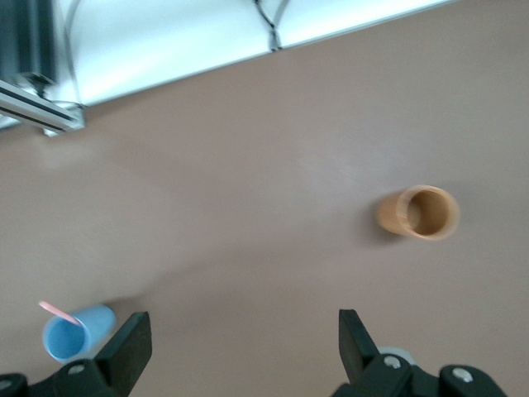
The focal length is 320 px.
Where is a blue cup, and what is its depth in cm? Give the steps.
Location: (75, 336)
Endpoints: (72, 313), (89, 351)
Apparent span = √((89 - 72)² + (351 - 313)²) = 42 px
True span ≈ 7.0 cm
Distance = focal length · true span / apparent span = 320 · 7.0 / 42 = 53.3 cm
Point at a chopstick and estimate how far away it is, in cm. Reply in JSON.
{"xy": [59, 313], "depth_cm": 53.7}
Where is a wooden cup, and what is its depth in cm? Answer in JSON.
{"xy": [420, 213], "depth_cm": 57.0}
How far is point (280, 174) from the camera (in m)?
0.624
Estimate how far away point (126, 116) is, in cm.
65.3
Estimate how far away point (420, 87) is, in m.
0.605
